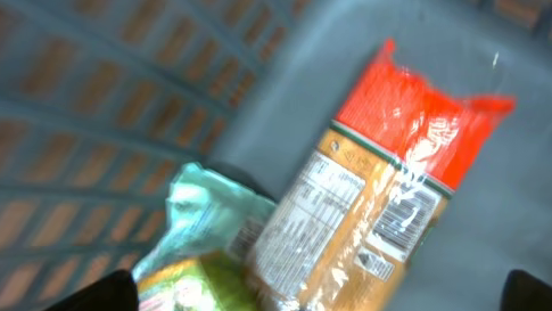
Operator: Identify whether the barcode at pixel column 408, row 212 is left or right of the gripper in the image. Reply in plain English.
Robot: Horizontally, the barcode at pixel column 408, row 212 is offset from the gripper to the right.
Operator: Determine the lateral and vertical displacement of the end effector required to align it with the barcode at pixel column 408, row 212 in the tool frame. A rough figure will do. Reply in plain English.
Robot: To center the barcode at pixel column 408, row 212 on the tool axis, the gripper moves 5 cm right and 5 cm down.
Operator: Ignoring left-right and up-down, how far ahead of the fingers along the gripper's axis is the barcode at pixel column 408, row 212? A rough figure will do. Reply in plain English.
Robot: Along where the gripper points, the separation between its tips and the barcode at pixel column 408, row 212 is 10 cm.
